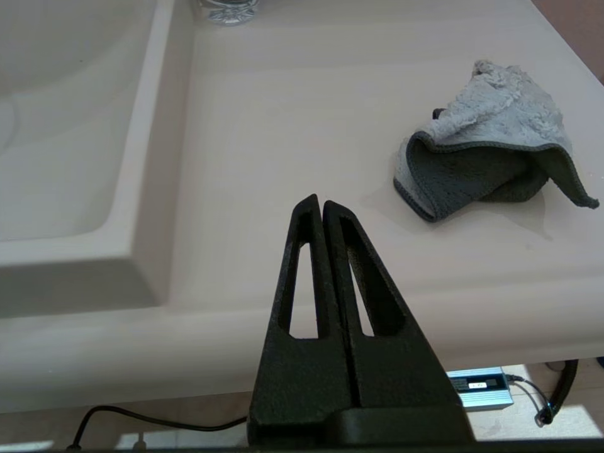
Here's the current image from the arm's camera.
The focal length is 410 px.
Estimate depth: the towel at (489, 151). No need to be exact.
26cm.
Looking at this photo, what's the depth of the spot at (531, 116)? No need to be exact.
26cm.
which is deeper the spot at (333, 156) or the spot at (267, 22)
The spot at (267, 22).
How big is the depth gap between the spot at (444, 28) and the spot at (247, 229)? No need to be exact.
13cm.
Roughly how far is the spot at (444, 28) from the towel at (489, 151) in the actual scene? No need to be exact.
20cm.
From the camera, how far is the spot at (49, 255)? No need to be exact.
20cm.
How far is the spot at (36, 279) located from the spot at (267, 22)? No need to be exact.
32cm.
